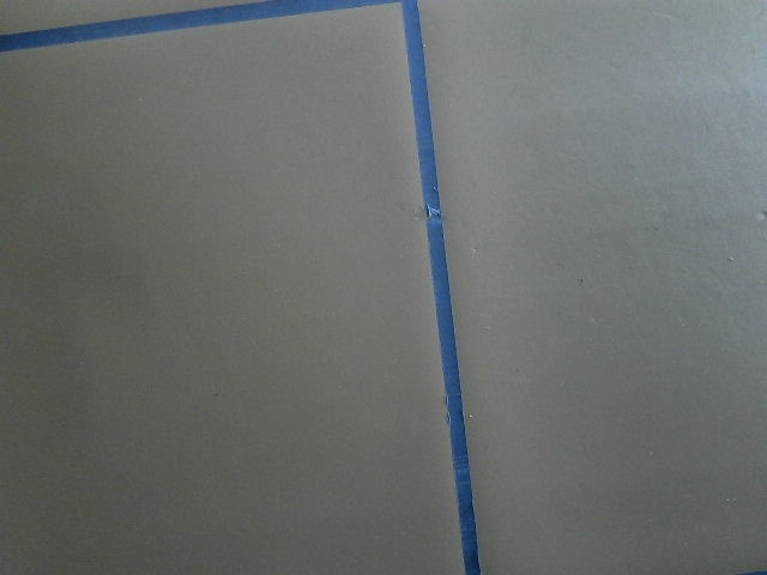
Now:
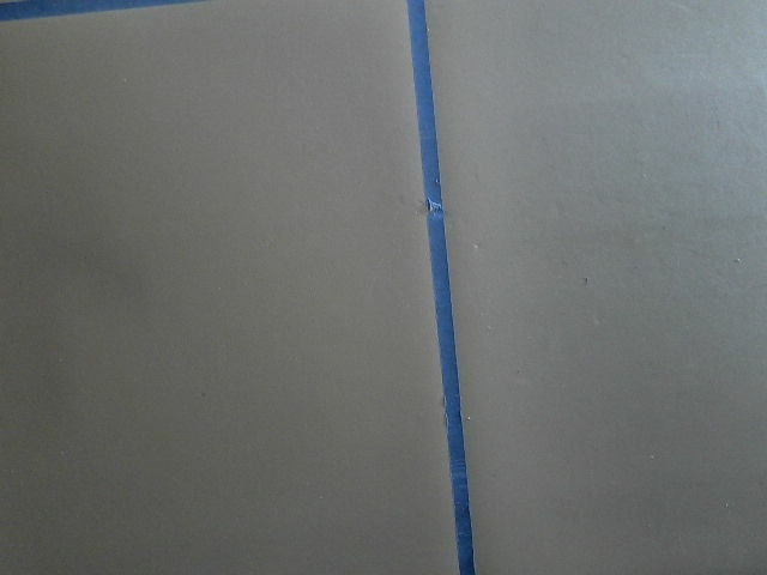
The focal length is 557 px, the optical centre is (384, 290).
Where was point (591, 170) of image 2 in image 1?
[584, 175]
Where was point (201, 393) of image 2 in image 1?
[214, 394]
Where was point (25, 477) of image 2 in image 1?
[49, 476]
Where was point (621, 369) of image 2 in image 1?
[618, 367]
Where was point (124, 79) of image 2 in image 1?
[139, 99]
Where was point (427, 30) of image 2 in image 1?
[423, 46]
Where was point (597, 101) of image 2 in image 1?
[588, 108]
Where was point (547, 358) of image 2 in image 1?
[545, 357]
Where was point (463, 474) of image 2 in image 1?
[466, 471]
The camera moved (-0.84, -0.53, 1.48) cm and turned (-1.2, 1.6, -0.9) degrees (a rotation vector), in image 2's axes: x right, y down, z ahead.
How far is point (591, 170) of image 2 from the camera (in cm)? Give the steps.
Same point in image 1: (584, 175)
Lens distortion: small
Without the rotation = (584, 175) rotated by (1.2, -1.6, 0.9) degrees = (569, 167)
Parallax in x = 569 - 591 = -22 px
Pixels from centre = 569 - 384 = 185 px
Depth = (focal length * move right - pixels from centre * move ahead) / parallax = (557 * (-0.84) - 185 * 1.48) / (-22) = (-467.88 - 273.8) / (-22) = -741.68 / (-22) = 33.7 cm
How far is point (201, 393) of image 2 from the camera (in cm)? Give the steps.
Same point in image 1: (214, 394)
Lens distortion: small
Without the rotation = (214, 394) rotated by (1.2, -1.6, 0.9) degrees = (196, 380)
Parallax in y = 380 - 393 = -13 px
Pixels from centre = 380 - 290 = 90 px
Depth = (focal length * move down - pixels from centre * move ahead) / parallax = (557 * (-0.53) - 90 * 1.48) / (-13) = (-295.21 - 133.2) / (-13) = -428.41 / (-13) = 33.0 cm
